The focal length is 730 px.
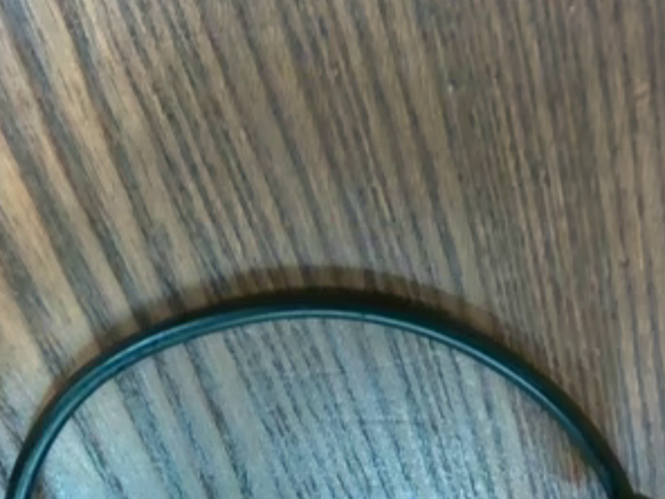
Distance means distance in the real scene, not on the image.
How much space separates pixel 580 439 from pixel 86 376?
0.219ft

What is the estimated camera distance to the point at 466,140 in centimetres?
8.3

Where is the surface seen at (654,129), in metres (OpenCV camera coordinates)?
(0.036, -0.013, 0.085)

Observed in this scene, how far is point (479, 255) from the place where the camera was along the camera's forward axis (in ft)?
0.294

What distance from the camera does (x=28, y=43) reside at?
74 mm

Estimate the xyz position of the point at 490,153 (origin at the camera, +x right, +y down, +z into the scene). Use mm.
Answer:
(17, -11, 84)

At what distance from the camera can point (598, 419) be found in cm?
10.2

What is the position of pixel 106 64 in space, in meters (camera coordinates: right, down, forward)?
(-0.024, -0.020, 0.076)

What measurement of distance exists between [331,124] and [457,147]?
0.014 meters

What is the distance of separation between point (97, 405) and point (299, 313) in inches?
1.20

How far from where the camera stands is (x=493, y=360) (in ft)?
0.310

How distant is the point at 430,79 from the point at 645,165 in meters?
0.027

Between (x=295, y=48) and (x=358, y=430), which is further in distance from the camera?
(x=358, y=430)

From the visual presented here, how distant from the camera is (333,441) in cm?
10.0

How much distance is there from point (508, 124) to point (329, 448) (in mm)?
49

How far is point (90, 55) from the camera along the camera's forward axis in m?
0.075

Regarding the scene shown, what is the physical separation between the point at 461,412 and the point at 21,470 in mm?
61

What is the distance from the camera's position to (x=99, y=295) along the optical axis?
0.286 ft

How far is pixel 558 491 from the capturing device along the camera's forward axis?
107mm
